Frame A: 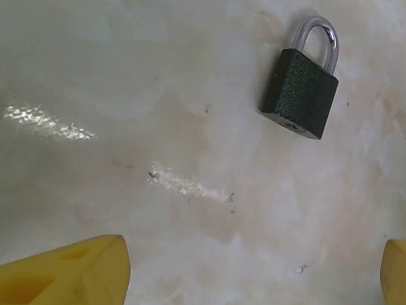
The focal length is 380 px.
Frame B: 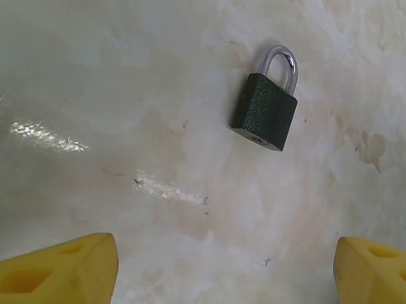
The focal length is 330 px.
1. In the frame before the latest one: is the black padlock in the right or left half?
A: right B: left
A: right
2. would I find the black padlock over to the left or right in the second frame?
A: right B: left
A: right
